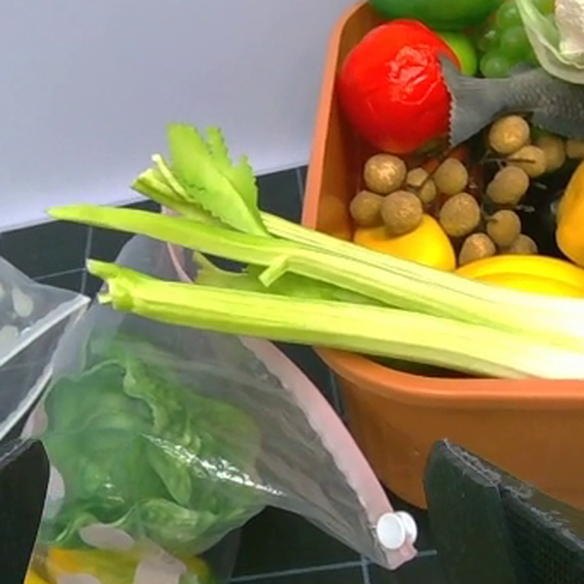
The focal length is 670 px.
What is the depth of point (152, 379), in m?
0.312
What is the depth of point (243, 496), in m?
0.317
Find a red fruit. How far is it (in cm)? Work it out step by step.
Pixel: (391, 93)
Opposite edges: (386, 150), (403, 22)
Size in pixels = √((403 - 386)² + (150 - 22)²) = 129 px
Physical size ≈ 7.6 cm
Distance = focal length × physical size / size in pixels = 670 × 7.6 / 129 = 39.5 cm
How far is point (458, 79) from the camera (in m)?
0.406
